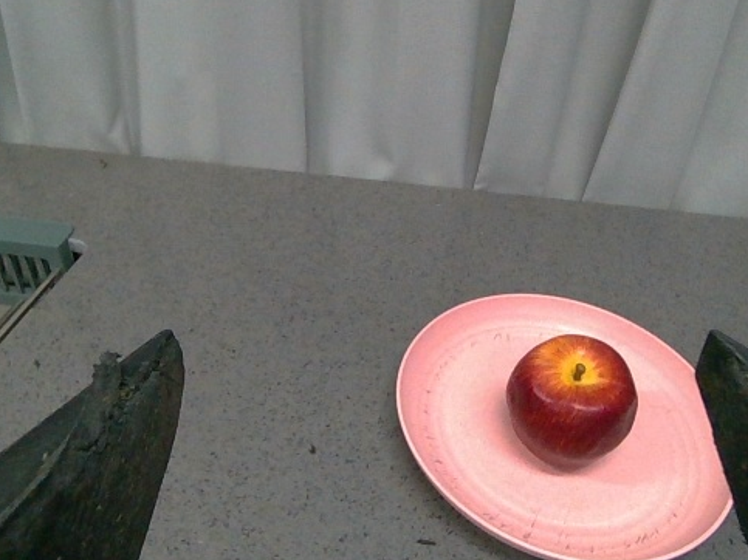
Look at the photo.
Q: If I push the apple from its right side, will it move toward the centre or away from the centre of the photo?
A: toward the centre
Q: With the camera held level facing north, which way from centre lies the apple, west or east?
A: east
